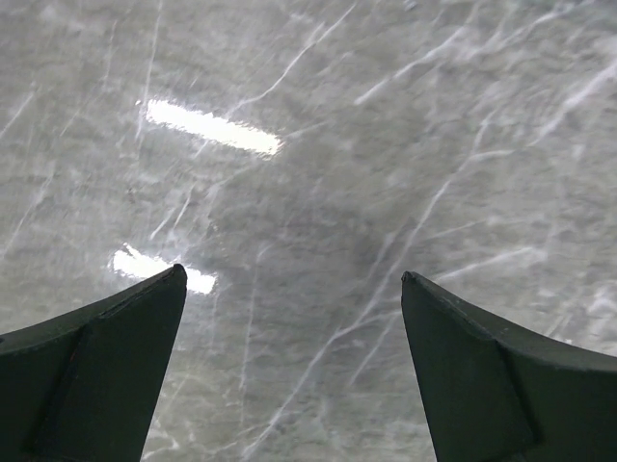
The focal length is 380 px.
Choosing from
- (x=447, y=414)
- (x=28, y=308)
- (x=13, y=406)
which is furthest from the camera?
(x=28, y=308)

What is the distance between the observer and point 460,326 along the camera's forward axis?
93mm

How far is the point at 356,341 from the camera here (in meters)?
0.252

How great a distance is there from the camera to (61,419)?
0.248ft

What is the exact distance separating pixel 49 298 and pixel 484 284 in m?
0.279

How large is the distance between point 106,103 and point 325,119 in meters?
0.127

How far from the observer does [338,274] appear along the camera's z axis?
245 mm

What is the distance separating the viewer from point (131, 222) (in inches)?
8.87

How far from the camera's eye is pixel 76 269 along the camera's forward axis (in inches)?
8.87

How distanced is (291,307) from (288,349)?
0.029 meters

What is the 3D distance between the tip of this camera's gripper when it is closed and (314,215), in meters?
0.093

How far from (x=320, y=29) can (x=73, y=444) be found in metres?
0.227

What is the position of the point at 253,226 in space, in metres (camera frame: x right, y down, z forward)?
(-0.033, -0.004, 0.234)

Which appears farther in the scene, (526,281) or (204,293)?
(526,281)

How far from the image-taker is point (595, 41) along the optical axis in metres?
0.243

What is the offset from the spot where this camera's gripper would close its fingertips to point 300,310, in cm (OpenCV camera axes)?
(0.1, 3.2, 9.6)

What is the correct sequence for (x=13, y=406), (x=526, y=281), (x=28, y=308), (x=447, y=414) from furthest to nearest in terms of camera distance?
(x=526, y=281), (x=28, y=308), (x=447, y=414), (x=13, y=406)

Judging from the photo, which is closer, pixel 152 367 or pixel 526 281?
pixel 152 367

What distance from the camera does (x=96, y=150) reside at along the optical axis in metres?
0.217

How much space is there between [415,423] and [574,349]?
217 millimetres

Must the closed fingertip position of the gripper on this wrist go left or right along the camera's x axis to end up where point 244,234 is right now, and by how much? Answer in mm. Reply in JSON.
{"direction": "left", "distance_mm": 33}

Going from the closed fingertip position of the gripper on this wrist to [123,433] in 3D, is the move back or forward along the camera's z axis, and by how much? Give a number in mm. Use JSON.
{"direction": "back", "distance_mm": 48}

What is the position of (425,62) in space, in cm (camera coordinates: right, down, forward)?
(7.3, -10.6, 23.2)

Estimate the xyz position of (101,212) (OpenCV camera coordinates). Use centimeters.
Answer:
(-12.2, -1.3, 22.2)

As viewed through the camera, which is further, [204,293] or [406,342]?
[406,342]

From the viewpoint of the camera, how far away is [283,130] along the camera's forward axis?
0.748 feet

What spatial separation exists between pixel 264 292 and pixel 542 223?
0.194 metres
